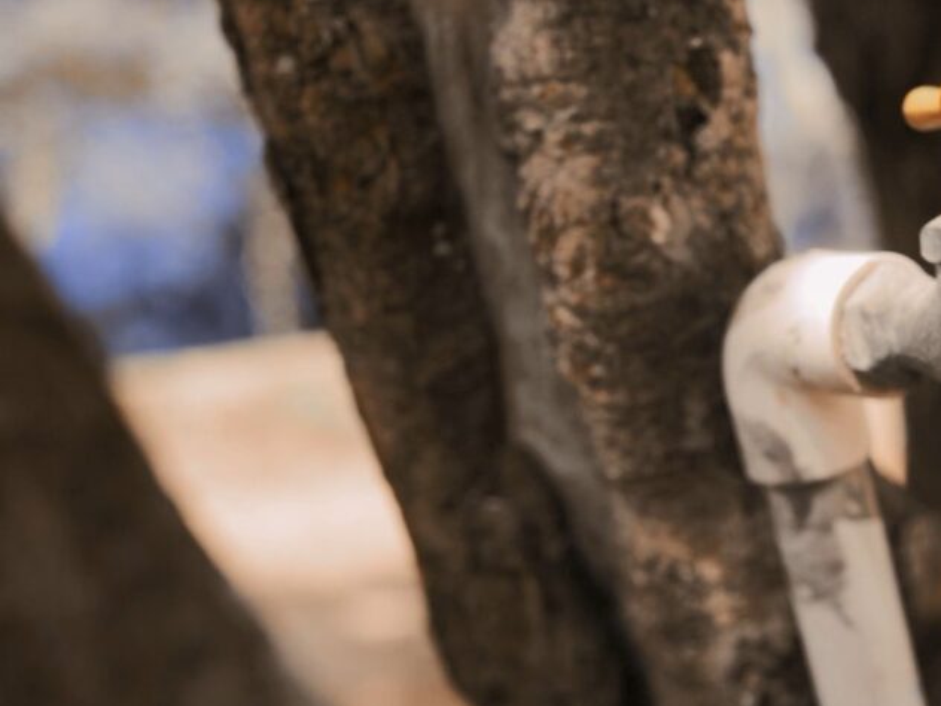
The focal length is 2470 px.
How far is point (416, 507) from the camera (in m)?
0.597
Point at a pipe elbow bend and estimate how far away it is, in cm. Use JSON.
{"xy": [795, 370], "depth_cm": 52.0}
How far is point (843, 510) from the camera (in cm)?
53.9
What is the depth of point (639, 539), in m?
0.566
